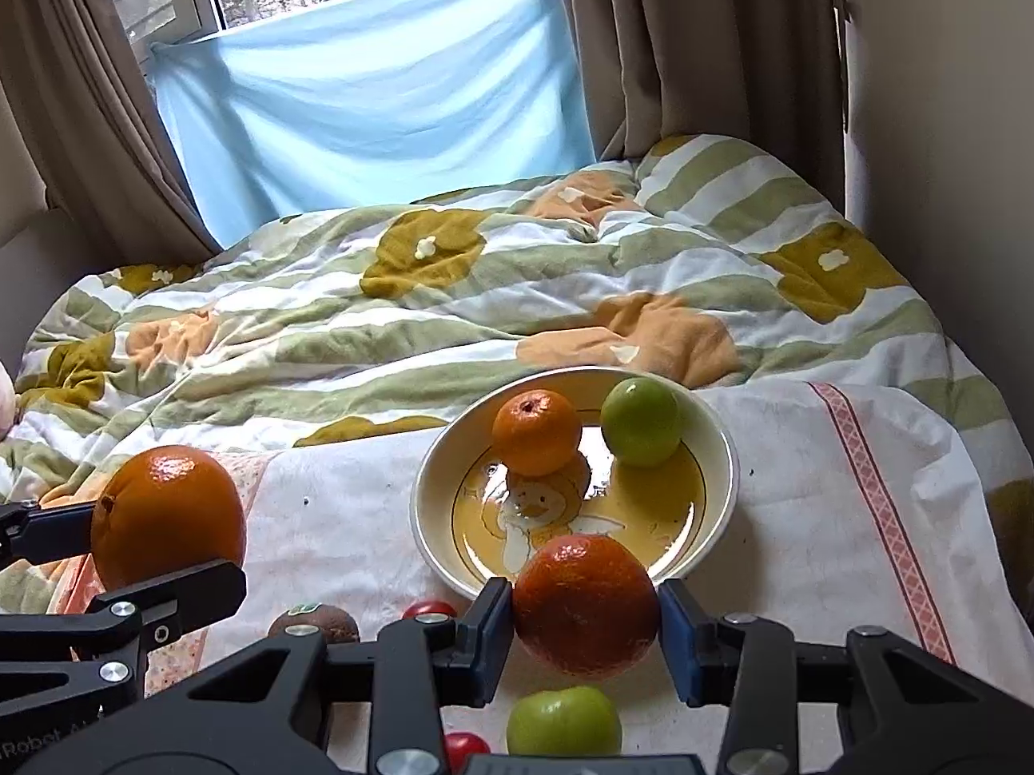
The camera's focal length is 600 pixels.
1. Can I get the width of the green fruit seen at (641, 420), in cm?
It measures about 5.3 centimeters.
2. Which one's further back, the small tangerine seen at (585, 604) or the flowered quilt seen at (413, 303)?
The flowered quilt sits farther back.
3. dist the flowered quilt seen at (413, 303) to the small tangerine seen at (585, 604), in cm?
I'd say 90.8 centimeters.
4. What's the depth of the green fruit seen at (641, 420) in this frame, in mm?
Roughly 366 millimeters from the viewpoint.
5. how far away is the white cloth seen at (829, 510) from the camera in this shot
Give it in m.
The camera is 0.352 meters from the white cloth seen at (829, 510).
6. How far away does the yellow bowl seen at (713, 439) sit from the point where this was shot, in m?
Somewhere near 0.369 meters.
